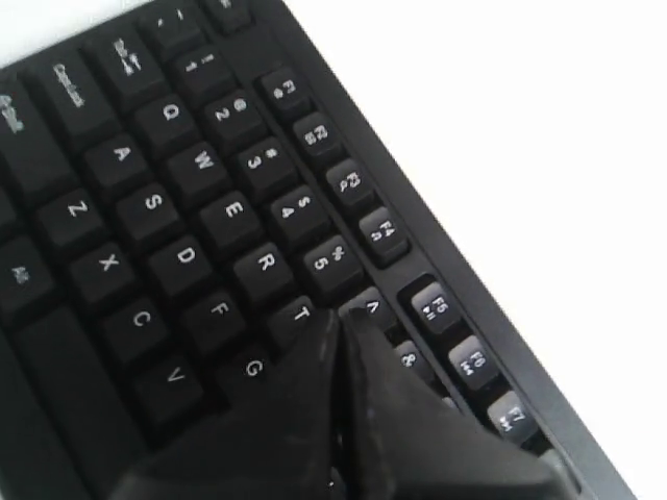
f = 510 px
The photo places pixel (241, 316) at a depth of 150 millimetres.
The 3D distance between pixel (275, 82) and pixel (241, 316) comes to 78 millimetres.
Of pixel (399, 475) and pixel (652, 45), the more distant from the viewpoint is pixel (652, 45).
